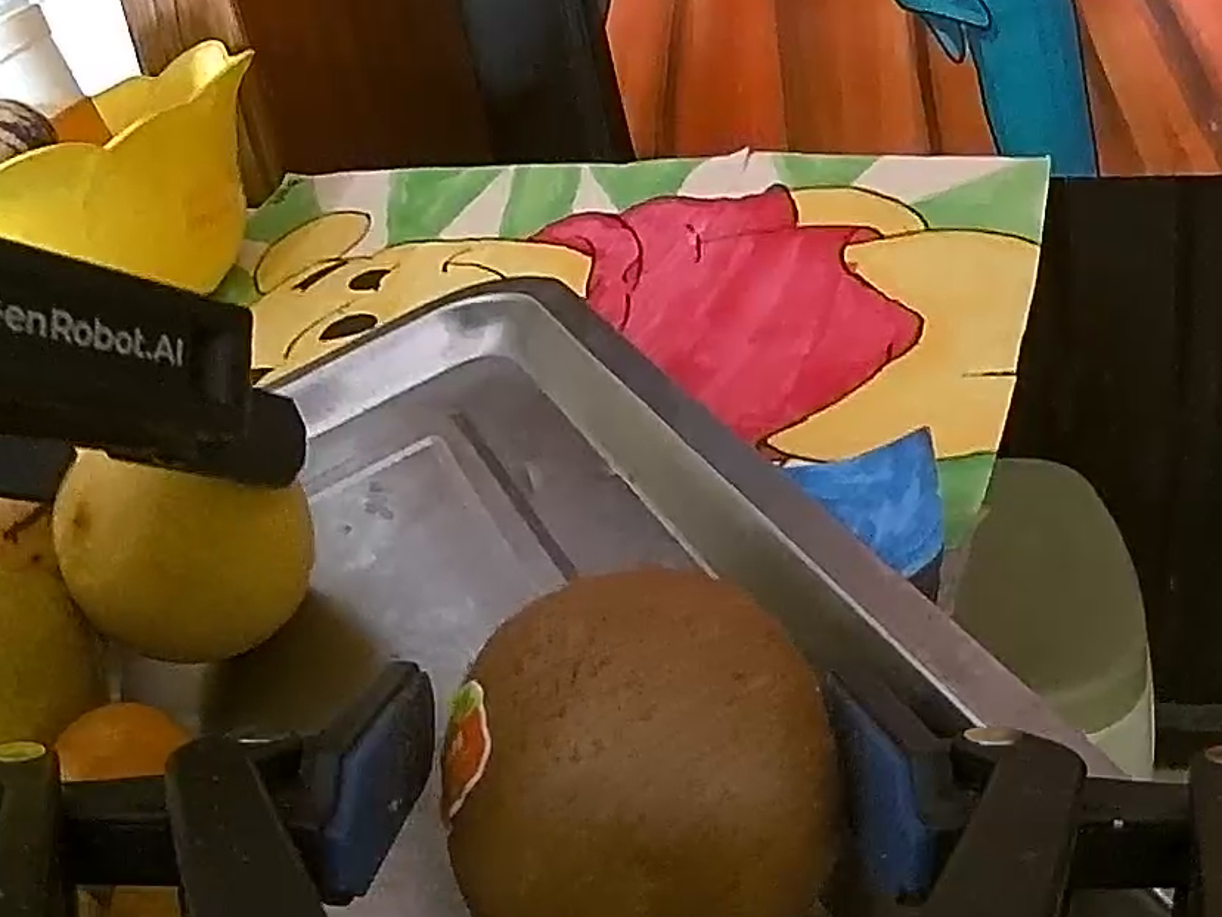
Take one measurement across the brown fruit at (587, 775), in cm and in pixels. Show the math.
Physical size ≈ 4.5 cm
Endpoints: (443, 775), (839, 775)
Size in pixels = 839 − 443 = 396 px
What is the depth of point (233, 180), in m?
0.449
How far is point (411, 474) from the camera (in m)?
0.283
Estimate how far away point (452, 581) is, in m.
0.241
